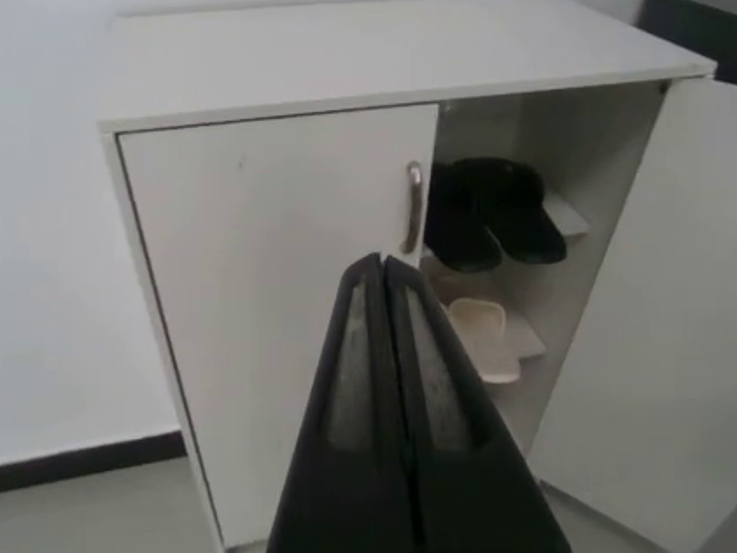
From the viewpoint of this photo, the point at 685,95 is 20.0in away.
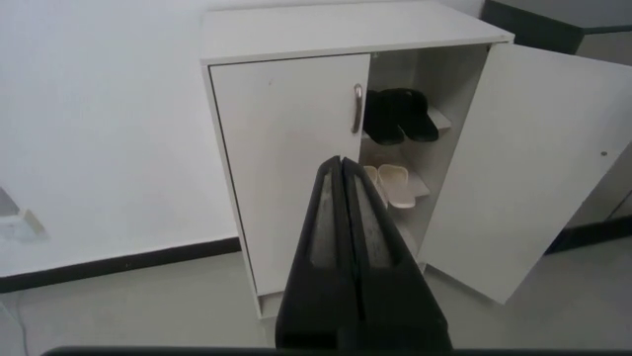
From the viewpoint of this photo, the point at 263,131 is 19.9in away.
